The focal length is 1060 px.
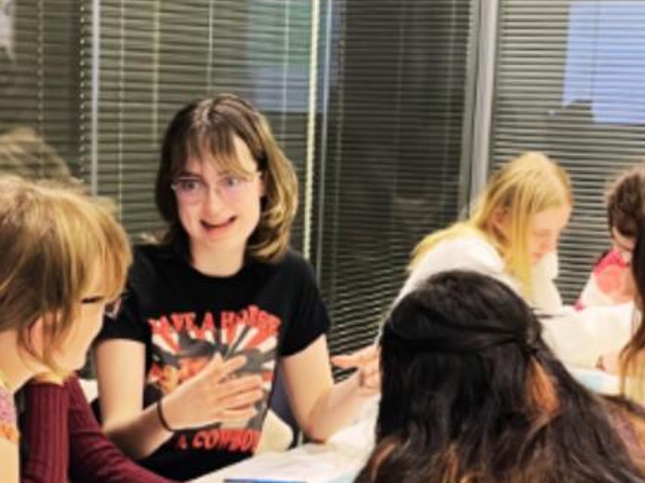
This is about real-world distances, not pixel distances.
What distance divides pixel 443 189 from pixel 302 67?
956 millimetres

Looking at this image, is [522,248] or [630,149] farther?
[630,149]

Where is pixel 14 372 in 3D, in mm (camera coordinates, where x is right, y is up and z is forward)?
(-422, -180, 1433)

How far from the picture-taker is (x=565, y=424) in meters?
0.99

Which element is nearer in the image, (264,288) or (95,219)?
(95,219)

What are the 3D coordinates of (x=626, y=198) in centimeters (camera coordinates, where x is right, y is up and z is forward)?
(48, 7, 170)

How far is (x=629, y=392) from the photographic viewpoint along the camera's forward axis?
1.90 m

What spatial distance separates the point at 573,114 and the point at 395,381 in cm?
391

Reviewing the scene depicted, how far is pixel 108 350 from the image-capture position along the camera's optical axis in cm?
215

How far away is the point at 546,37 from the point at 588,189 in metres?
0.70

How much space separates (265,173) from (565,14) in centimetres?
276

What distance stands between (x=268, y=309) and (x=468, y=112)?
264 centimetres

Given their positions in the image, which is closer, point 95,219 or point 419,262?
point 95,219

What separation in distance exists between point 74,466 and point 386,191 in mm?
2788

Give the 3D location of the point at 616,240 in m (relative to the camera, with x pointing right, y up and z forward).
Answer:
(0.49, 0.00, 1.80)

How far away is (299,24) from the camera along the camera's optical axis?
4.10 metres

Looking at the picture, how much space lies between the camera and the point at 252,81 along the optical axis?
3.86 meters

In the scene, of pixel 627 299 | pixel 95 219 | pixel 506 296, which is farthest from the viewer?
pixel 627 299

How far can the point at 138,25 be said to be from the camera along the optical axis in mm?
3308

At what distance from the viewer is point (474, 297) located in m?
1.02

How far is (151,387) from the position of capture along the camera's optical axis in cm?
223

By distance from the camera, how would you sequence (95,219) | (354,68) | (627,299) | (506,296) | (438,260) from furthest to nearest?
(354,68)
(627,299)
(438,260)
(95,219)
(506,296)

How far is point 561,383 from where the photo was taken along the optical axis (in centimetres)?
103
